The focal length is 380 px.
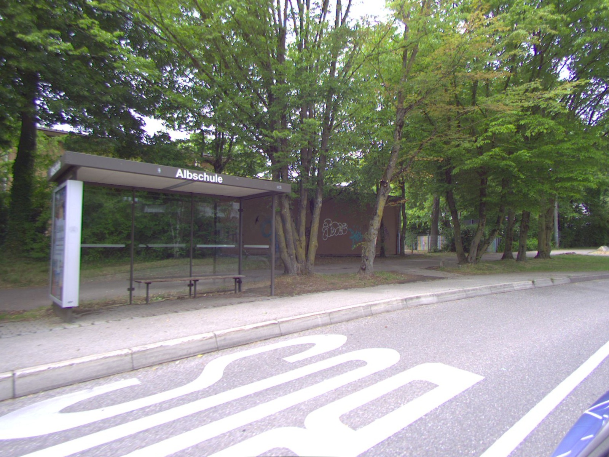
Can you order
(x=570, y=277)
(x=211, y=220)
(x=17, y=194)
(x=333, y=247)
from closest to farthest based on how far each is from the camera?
1. (x=570, y=277)
2. (x=17, y=194)
3. (x=211, y=220)
4. (x=333, y=247)

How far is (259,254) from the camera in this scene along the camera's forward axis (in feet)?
60.7

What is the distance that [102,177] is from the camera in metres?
6.88

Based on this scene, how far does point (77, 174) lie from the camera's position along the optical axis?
6.50 metres

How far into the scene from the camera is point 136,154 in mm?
12577

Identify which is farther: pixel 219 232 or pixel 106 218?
pixel 219 232

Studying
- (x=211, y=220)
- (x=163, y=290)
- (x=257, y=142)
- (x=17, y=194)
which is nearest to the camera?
(x=163, y=290)

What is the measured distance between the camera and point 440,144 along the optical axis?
14390mm

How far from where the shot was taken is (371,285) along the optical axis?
9.58 m

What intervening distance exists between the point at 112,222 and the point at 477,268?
13.2m

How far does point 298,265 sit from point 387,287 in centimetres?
280

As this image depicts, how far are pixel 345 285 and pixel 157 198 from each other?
27.2ft

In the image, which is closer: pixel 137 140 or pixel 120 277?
pixel 120 277

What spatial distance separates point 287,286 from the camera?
30.4ft

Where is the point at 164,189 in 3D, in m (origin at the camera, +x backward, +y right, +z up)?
(-8.02, -3.00, 0.82)

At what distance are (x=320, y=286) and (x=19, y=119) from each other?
38.4ft

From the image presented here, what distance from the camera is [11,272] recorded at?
1030 centimetres

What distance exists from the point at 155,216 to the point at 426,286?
32.1 feet

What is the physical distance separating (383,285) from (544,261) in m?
12.2

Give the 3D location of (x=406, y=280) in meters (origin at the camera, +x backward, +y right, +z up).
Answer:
(-10.96, 2.92, -1.43)

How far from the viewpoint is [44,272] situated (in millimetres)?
10437

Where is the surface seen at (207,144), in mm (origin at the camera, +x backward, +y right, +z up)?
(-16183, -4197, 3472)

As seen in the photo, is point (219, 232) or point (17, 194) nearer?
point (17, 194)
